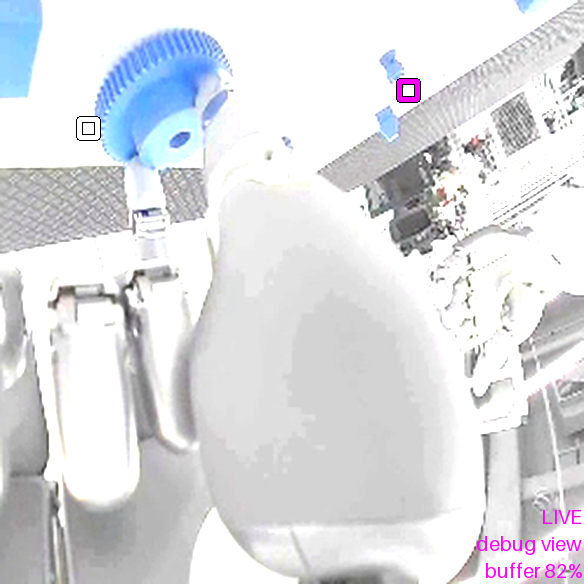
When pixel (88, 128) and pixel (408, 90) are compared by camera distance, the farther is pixel (408, 90).
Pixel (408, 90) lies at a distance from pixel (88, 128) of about ten inches.
